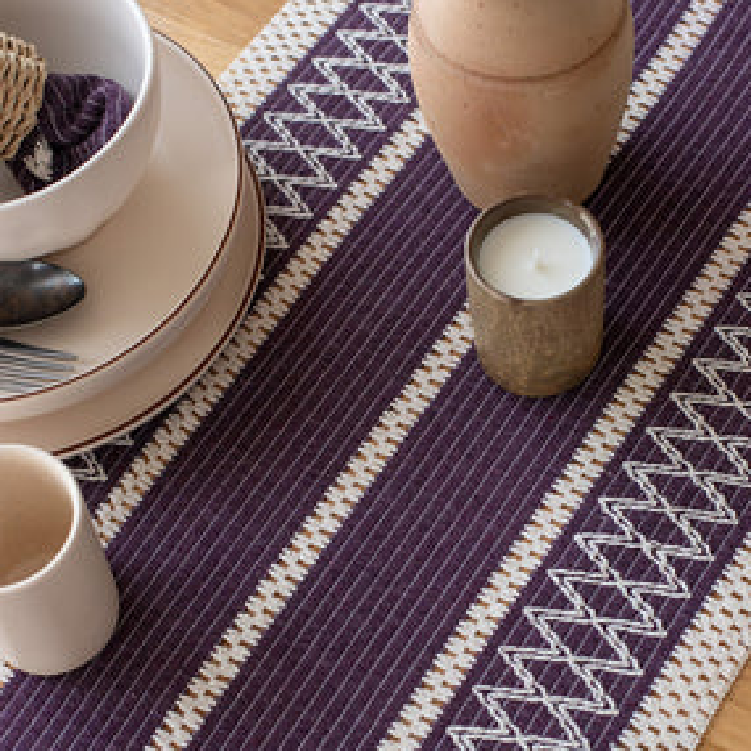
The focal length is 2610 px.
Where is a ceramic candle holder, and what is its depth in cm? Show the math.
Location: (536, 299)
Opposite edges: (536, 198), (538, 396)
Apparent size = √((538 - 536)² + (396 - 198)²) = 198 px
Physical size ≈ 9.3 cm
Depth = focal length · physical size / apparent size = 2610 · 9.3 / 198 = 122.6 cm
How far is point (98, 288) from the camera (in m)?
1.27
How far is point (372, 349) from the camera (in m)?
1.31
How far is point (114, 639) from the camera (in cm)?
124.8
